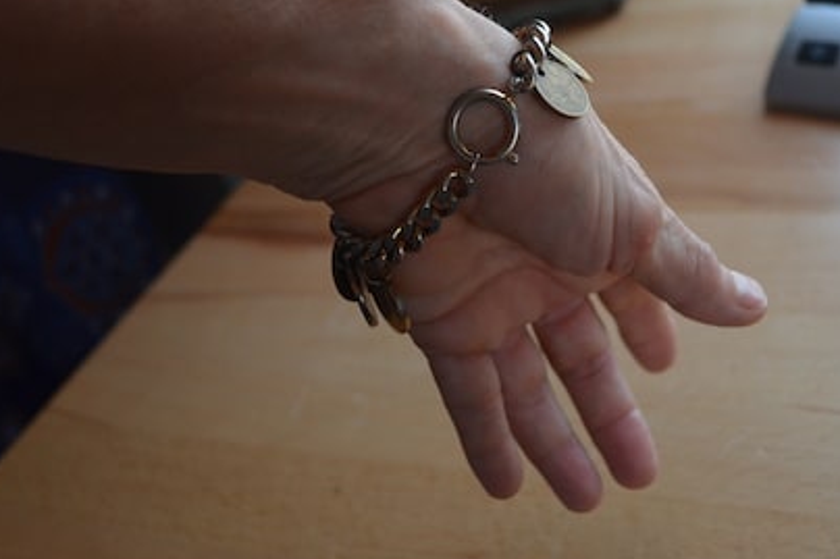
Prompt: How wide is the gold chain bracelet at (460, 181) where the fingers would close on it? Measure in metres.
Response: 0.014

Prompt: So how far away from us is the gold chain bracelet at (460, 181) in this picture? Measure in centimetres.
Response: 38.0

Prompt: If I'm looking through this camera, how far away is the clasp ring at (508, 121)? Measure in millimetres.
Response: 378

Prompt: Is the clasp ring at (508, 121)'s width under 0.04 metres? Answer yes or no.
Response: Yes

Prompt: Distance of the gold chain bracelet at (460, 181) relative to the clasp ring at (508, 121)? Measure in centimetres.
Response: 1.9

